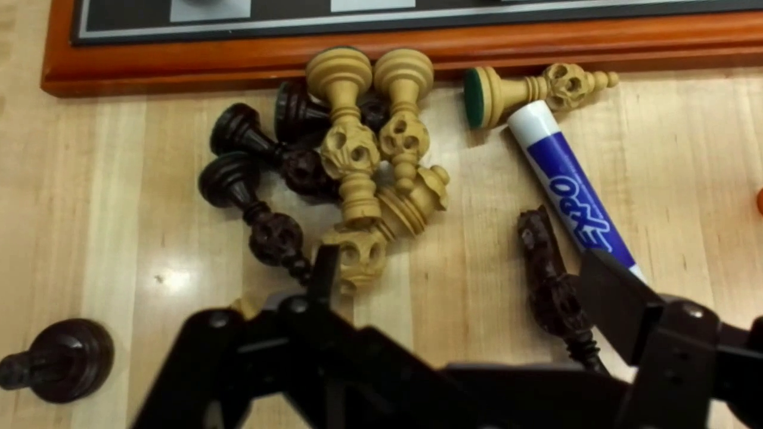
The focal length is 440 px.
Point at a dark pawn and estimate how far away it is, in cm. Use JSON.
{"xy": [71, 360], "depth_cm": 19.0}
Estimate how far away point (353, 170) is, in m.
0.17
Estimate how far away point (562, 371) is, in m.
0.09
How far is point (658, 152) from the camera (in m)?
0.20
